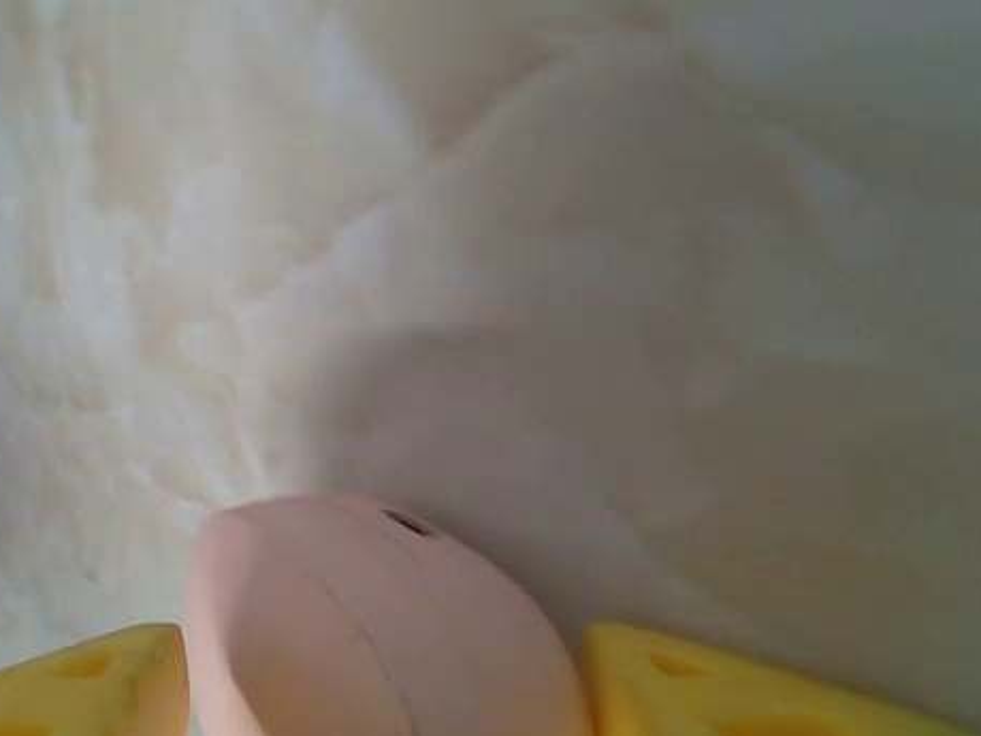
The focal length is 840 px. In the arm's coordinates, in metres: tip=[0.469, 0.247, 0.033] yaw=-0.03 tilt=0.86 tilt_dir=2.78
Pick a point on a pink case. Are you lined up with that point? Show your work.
Pink case: at (378, 681)
Spot straight below the gripper: (383, 665)
Error right in the picture ≈ 0.008 m
Error up in the picture ≈ 0.005 m
Picture right, in the arm's axes = (cos(yaw), sin(yaw)) = (cos(-0.03), sin(-0.03)) = (1.000, -0.030)
Picture up, in the arm's axes = (-sin(yaw), cos(yaw)) = (0.030, 1.000)
Move = error right × picture right + error up × picture up = 0.008 × (1.000, -0.030) + 0.005 × (0.030, 1.000) = (0.008, 0.005) m
Target = tip + move = (0.469, 0.247) + (0.008, 0.005) = (0.477, 0.252) m
Distance to move = √(0.008² + 0.005²) = 0.009 m
Lined up (within 0.02 m)? 0.009 < 0.02, so yes
